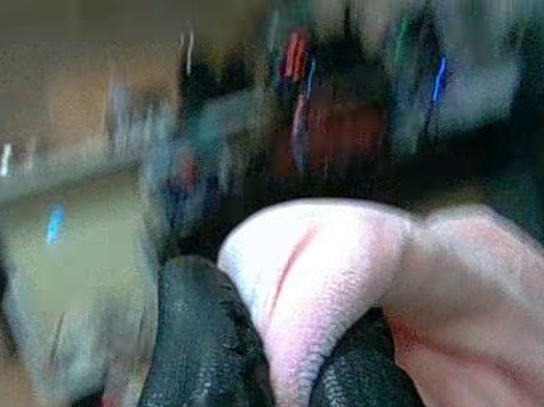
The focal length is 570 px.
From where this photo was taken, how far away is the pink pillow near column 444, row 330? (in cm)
9.9 centimetres.
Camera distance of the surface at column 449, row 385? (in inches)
4.0 inches.
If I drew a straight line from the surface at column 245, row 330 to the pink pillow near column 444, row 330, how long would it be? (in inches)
1.8 inches.
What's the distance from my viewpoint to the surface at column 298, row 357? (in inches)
2.7 inches.
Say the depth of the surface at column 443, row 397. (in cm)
10.1 centimetres.
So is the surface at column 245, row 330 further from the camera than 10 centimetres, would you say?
No.
